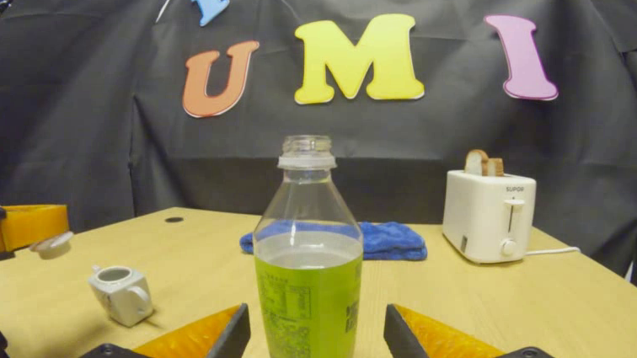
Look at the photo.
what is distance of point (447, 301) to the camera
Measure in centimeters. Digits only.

27.8

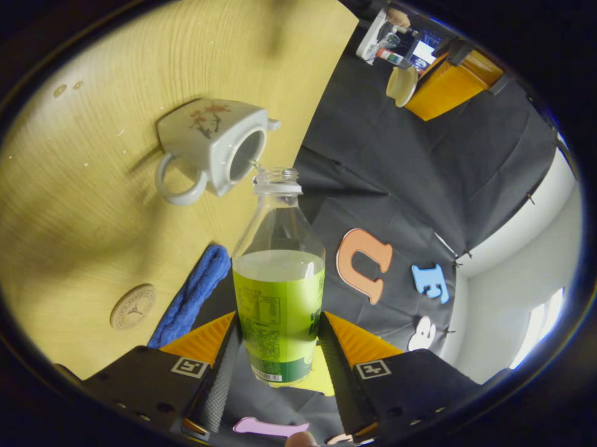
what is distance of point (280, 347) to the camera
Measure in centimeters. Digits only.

10.4

